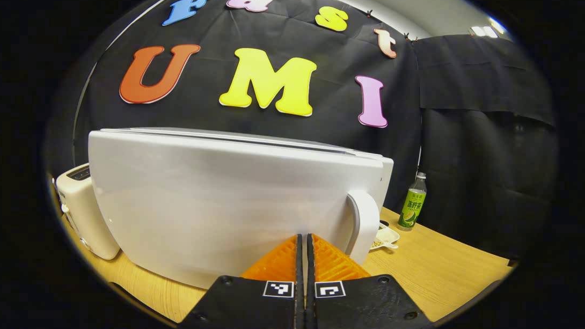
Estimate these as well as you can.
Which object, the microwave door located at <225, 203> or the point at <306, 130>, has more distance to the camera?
The point at <306, 130>
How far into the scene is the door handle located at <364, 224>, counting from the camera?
About 12 cm
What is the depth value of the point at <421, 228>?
About 40 cm
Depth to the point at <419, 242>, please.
About 32 cm
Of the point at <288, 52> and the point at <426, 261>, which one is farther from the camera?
The point at <288, 52>
